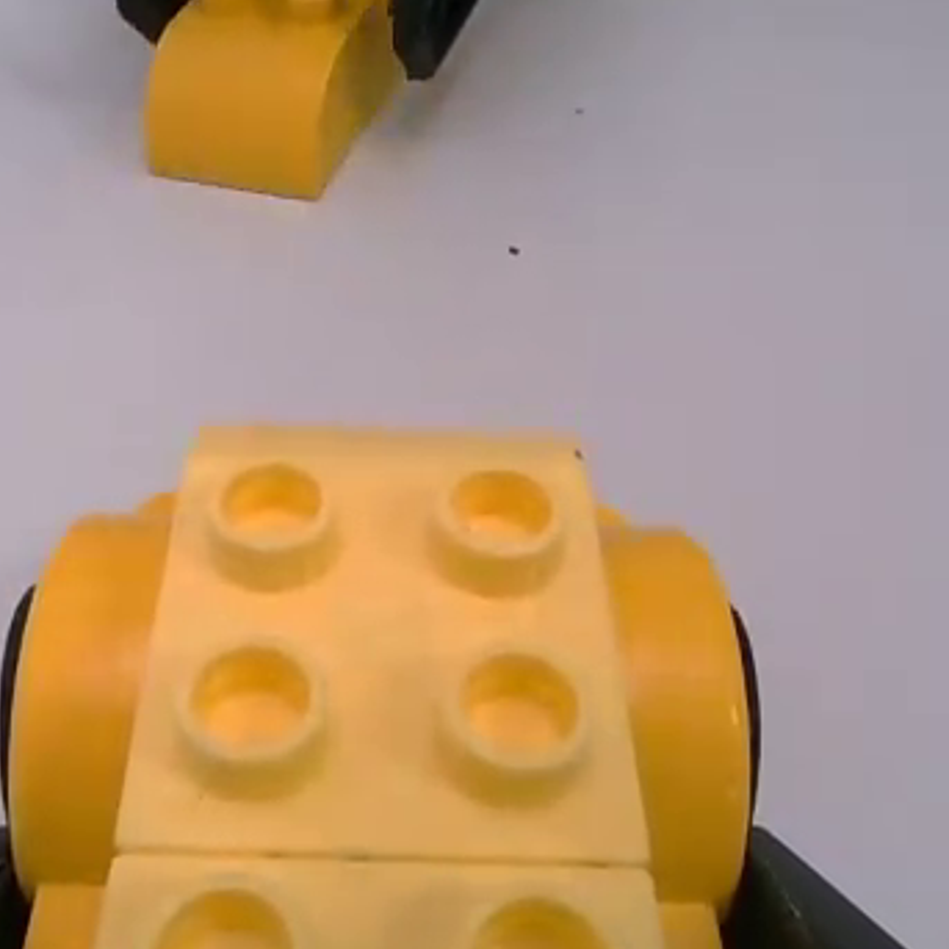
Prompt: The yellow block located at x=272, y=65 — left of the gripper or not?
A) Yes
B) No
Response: A

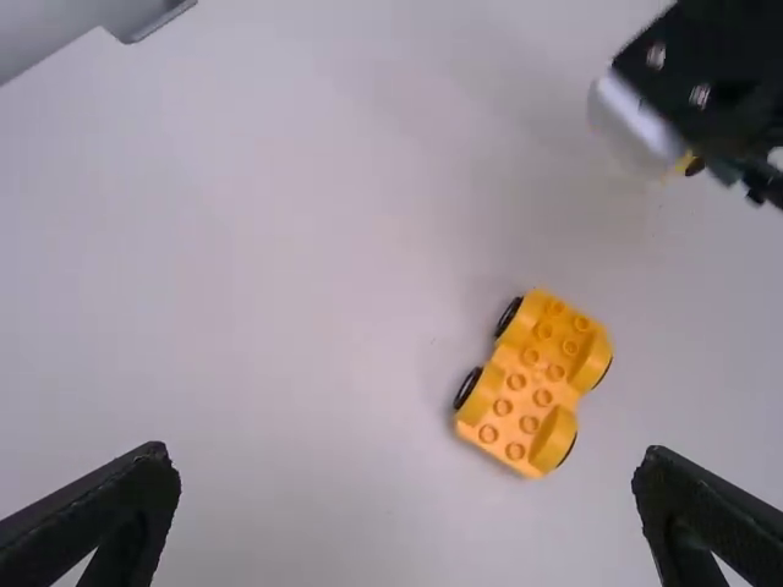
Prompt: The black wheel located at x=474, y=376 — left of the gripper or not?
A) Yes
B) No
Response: B

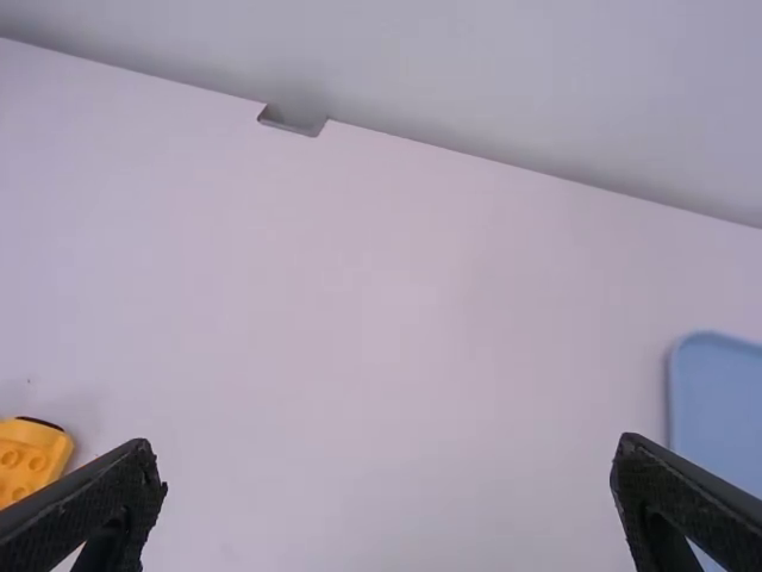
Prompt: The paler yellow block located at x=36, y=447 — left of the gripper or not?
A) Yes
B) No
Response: A

